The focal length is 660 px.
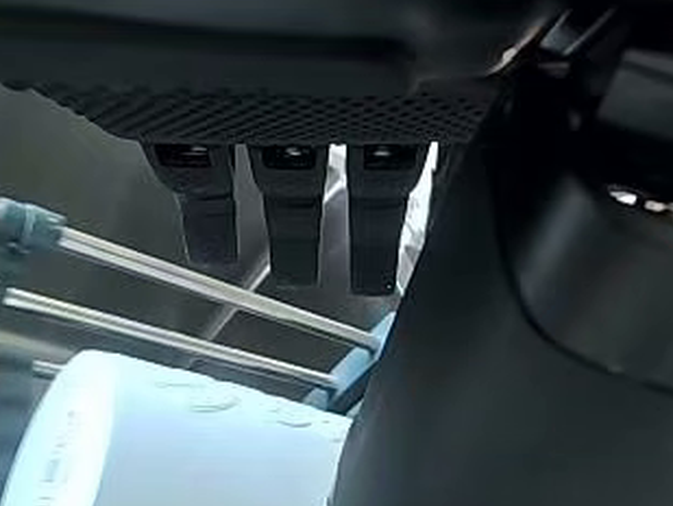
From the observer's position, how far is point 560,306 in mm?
56

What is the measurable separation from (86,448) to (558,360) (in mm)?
137

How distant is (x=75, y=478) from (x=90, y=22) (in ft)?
0.44

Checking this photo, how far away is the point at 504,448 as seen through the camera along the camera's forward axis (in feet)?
0.21

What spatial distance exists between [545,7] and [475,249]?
0.071 ft

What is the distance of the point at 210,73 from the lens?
67 millimetres

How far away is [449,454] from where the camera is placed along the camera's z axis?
65 mm

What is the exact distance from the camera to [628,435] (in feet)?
0.20

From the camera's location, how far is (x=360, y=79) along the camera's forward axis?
2.63 inches

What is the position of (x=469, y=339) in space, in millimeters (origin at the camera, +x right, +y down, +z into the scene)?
(12, 8, 61)

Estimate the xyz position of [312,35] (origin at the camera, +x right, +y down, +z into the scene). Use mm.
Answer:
(-2, -19, 59)

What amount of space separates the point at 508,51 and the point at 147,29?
0.109 feet

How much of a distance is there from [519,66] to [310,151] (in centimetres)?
7.9

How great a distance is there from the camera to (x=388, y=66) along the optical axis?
64 millimetres

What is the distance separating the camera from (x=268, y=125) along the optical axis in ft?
0.30

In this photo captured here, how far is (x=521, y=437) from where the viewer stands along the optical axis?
0.06 metres

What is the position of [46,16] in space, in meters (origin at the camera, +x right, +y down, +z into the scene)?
(-0.026, -0.021, 0.059)

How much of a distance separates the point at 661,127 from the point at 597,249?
14mm
